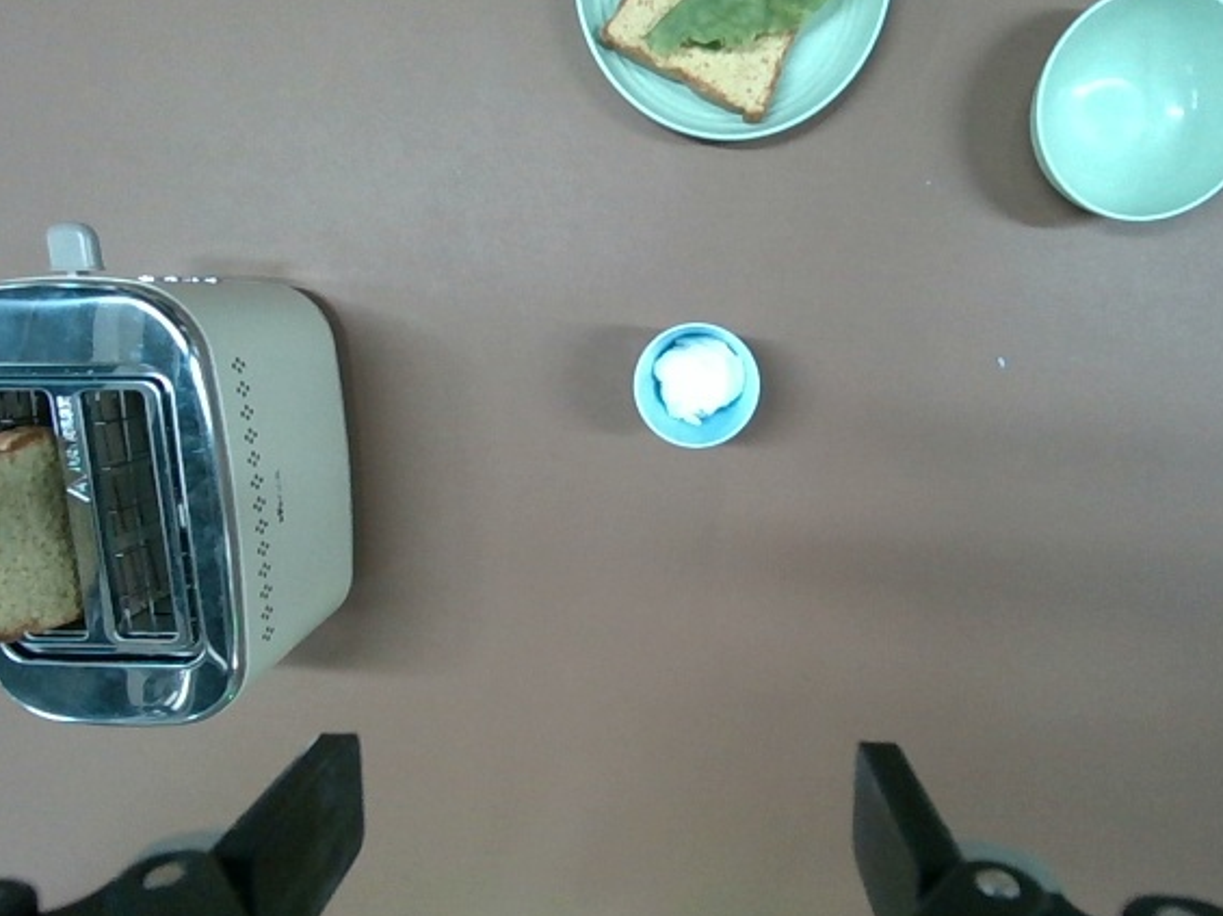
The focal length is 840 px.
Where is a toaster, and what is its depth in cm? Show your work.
Position in the image: (187, 395)
Endpoints: (141, 277), (181, 722)
Apparent span = √((181 − 141)² + (722 − 277)²) = 447 px
Physical span ≈ 25.7 cm
Depth = focal length × physical span ÷ apparent span = 840 × 25.7 ÷ 447 = 48.3 cm
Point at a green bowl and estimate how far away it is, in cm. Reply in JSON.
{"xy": [1148, 109], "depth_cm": 53.7}
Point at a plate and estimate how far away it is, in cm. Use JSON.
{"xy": [832, 50], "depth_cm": 53.9}
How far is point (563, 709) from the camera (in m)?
0.65
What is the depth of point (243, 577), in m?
0.47
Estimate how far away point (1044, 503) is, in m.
0.60
